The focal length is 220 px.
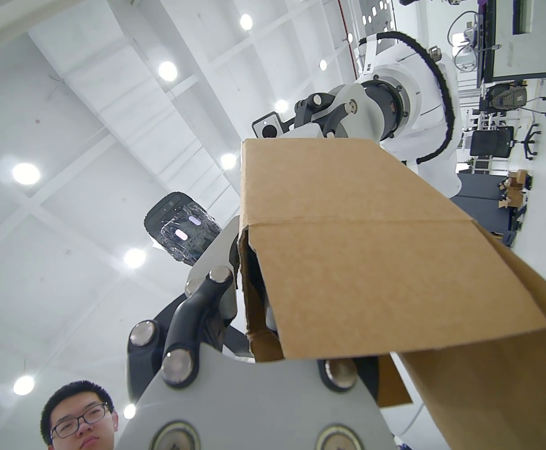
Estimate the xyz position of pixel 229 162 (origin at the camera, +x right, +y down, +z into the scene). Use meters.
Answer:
(-0.792, -1.105, 3.785)

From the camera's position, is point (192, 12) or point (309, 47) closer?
point (192, 12)

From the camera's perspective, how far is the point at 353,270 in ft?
0.236

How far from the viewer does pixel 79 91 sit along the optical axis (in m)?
2.207

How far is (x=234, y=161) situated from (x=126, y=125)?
170.9 centimetres

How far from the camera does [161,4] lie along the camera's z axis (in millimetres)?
2660

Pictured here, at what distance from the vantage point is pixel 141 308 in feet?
10.574

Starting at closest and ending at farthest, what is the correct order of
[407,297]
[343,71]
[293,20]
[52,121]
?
[407,297] < [52,121] < [293,20] < [343,71]

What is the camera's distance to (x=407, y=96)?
0.716ft

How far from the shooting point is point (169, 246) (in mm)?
526

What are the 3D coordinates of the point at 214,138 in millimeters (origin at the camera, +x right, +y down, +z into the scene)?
(-1018, -1470, 3628)

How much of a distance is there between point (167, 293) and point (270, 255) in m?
3.877

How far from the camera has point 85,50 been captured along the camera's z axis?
2.179 metres

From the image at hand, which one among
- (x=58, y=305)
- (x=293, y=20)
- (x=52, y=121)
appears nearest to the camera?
(x=52, y=121)

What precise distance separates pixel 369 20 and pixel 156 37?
449.9 centimetres

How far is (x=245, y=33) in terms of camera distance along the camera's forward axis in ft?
11.827

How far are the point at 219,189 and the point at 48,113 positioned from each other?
2.258 meters

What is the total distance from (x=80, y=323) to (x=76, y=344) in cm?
32.7

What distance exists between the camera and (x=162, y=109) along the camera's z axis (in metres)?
2.779

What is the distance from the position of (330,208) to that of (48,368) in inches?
174.02

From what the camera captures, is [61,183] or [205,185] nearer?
[61,183]

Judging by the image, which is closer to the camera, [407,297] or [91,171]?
[407,297]

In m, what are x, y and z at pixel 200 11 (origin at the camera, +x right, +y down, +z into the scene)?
(-1.131, -3.329, 3.073)
